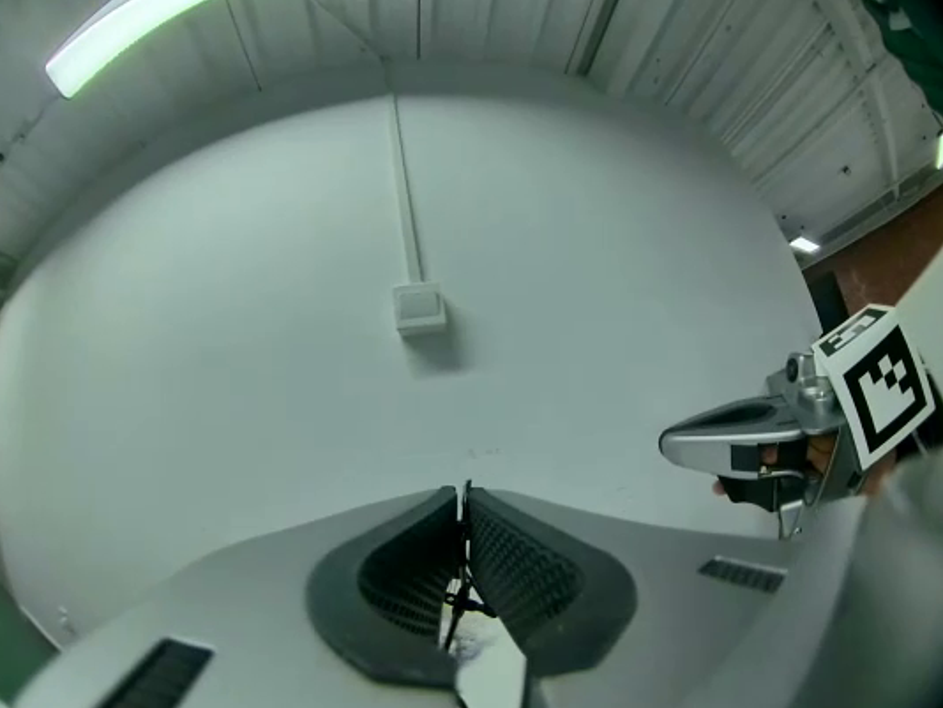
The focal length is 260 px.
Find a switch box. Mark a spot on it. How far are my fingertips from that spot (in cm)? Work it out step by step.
Where the fingertips would meet: at (474, 484), depth: about 11.0 cm
Switch box: at (419, 309), depth: about 44.1 cm
Ahead = object depth - fingertip depth = 44.1 - 11.0 = 33.1 cm
Right of the fingertips: about -7.0 cm
Down from the fingertips: about -14.2 cm
Straight-line distance = sqrt(ahead^2 + right^2 + down^2) = sqrt(33.1^2 + (-7.0)^2 + (-14.2)^2) = 36.7 cm
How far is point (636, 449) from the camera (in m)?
0.460
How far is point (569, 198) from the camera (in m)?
0.590
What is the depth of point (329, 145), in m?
0.579
